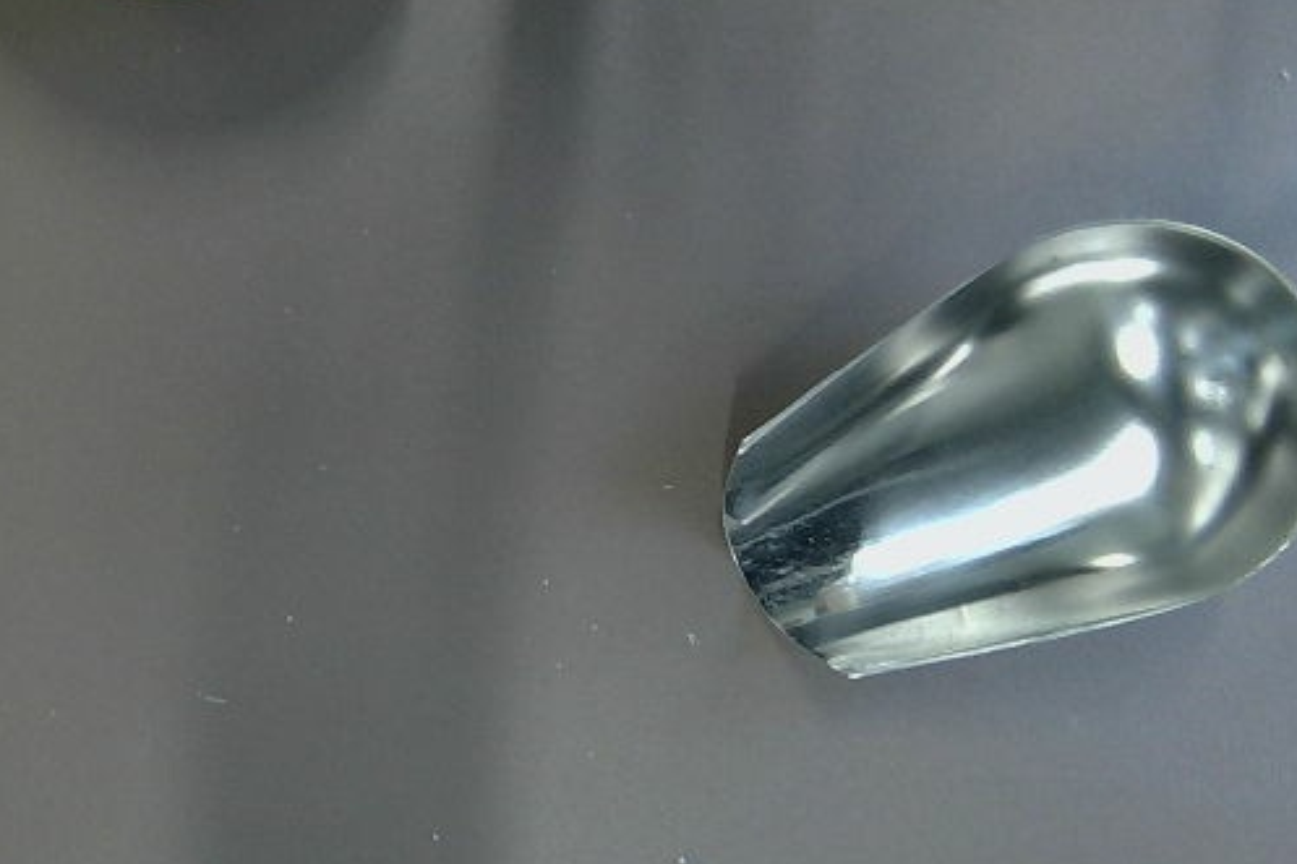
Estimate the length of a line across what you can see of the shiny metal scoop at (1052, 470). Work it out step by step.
Physical span ≈ 9.7 cm
Edge pixels: (1005, 262), (1088, 628)
Span in the image = √((1088 − 1005)² + (628 − 262)²) = 375 px
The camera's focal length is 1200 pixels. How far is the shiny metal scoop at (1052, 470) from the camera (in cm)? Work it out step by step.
Depth = focal length × physical span / span in the image = 1200 × 9.7 / 375 = 31.0 cm
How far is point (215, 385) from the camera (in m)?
0.35
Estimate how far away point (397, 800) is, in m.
0.35
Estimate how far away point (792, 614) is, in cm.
33.4
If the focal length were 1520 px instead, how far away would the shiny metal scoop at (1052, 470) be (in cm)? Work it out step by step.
Depth = focal length × physical span / span in the image = 1520 × 9.7 / 375 = 39.3 cm
